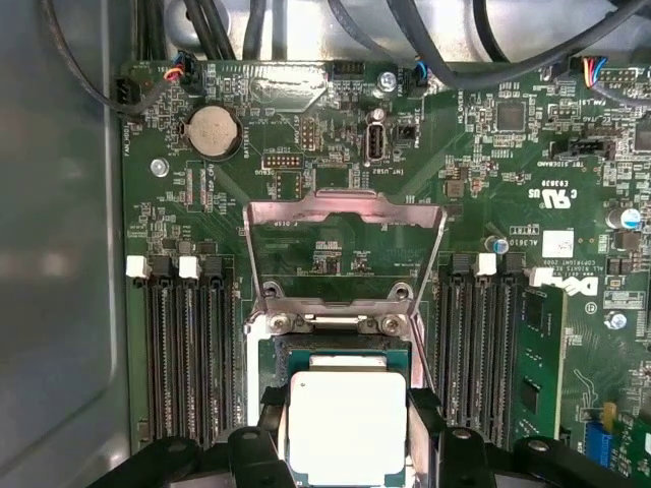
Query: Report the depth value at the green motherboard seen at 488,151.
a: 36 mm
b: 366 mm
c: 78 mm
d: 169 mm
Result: d
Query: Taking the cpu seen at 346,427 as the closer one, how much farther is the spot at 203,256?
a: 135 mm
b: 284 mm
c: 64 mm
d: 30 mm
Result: d
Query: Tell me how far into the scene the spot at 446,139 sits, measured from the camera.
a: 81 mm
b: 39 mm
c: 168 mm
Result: c
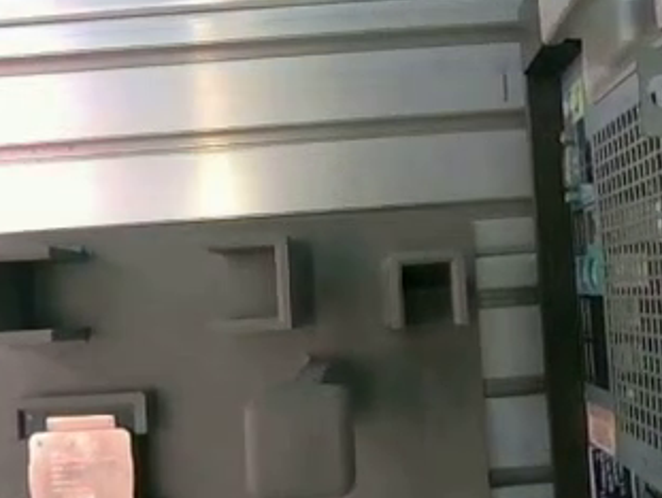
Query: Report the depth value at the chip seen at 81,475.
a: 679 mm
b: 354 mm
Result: b
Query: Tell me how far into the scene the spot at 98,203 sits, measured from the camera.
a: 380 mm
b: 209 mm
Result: a
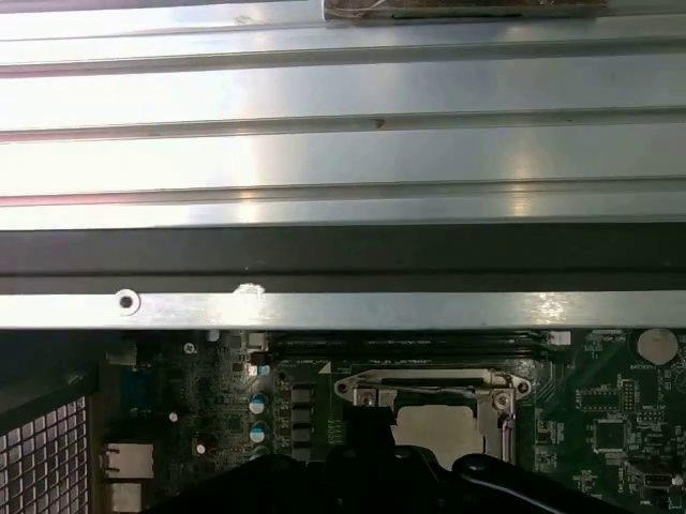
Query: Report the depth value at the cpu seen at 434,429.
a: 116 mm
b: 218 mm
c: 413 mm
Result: b
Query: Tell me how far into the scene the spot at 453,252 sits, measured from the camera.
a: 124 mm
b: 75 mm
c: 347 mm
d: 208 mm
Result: b
